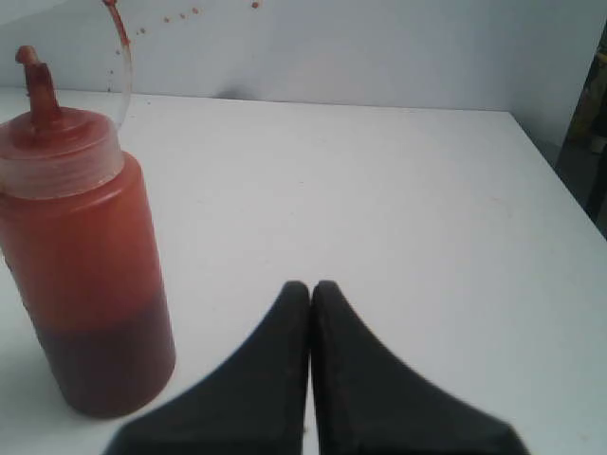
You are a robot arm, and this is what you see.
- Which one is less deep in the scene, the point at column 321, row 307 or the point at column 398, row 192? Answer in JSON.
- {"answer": "point at column 321, row 307"}
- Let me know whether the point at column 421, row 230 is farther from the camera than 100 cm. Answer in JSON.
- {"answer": false}
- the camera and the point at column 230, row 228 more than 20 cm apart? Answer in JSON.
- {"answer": true}
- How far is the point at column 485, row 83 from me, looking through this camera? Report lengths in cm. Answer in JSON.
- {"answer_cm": 67.3}
